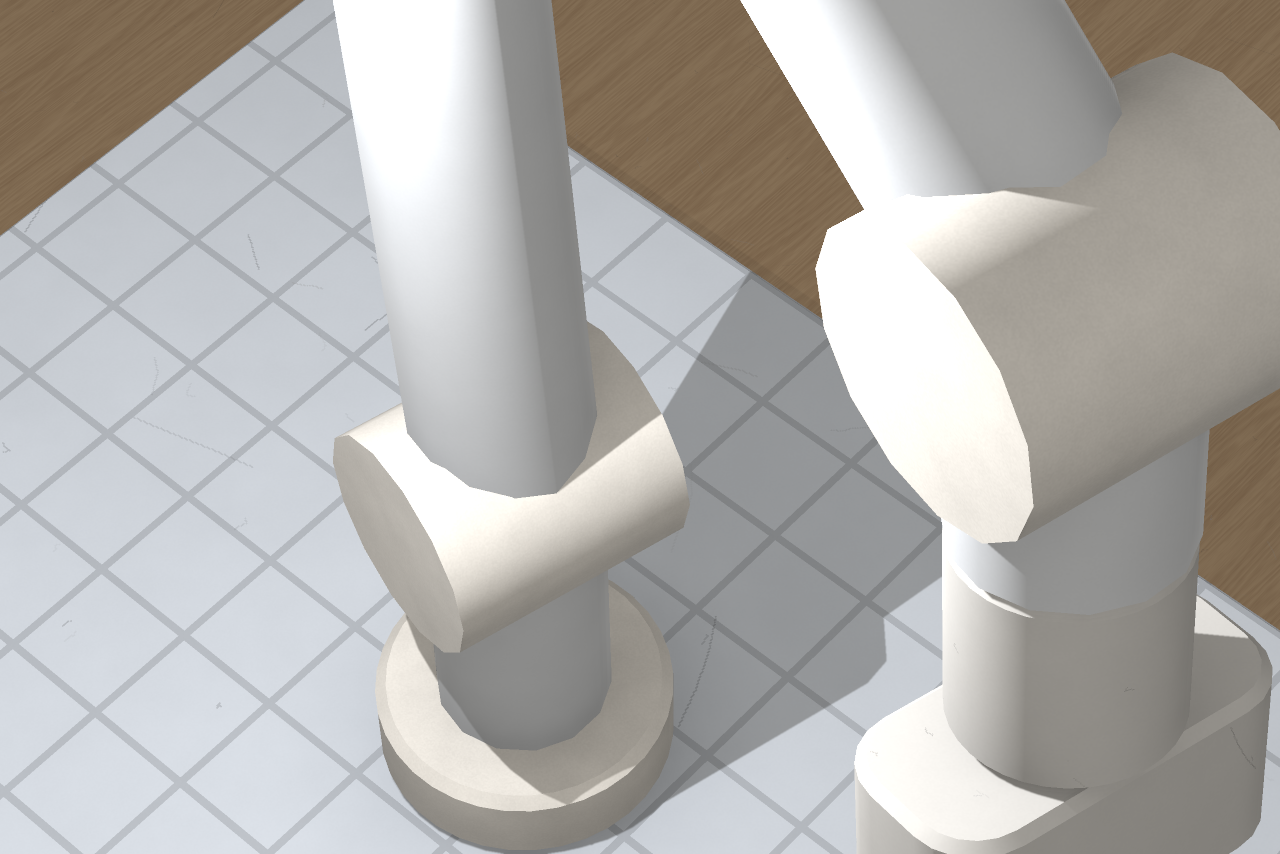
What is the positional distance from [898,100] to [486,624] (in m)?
0.413

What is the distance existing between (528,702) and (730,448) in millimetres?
185

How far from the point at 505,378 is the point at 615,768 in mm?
209

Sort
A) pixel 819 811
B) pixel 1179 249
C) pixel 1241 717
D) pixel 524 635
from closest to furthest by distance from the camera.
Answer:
1. pixel 1179 249
2. pixel 1241 717
3. pixel 524 635
4. pixel 819 811

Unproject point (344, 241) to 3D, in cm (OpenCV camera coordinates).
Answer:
(-11.9, -7.5, 145.2)

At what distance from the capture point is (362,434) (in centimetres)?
116.2

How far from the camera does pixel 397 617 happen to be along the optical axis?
134.4cm

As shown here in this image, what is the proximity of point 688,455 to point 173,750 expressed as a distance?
229 mm

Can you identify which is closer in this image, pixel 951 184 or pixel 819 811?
pixel 951 184

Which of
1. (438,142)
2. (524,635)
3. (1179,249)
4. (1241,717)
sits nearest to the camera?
(1179,249)

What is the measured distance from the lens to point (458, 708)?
1262 mm

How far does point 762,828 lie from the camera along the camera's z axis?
50.71 inches

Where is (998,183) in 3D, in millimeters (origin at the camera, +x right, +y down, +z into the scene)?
(78, -53, 787)

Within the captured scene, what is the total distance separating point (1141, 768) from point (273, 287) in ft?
2.074

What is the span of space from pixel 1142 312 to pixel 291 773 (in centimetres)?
59.3

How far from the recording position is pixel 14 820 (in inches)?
50.93

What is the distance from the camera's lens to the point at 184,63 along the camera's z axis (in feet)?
8.150

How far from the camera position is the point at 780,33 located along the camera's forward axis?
80.2cm

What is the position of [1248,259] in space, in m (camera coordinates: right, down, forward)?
(0.133, -0.037, 0.790)

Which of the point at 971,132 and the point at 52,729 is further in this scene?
the point at 52,729

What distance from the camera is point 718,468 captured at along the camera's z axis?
1.383m

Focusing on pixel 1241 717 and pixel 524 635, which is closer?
pixel 1241 717

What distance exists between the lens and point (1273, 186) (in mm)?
793
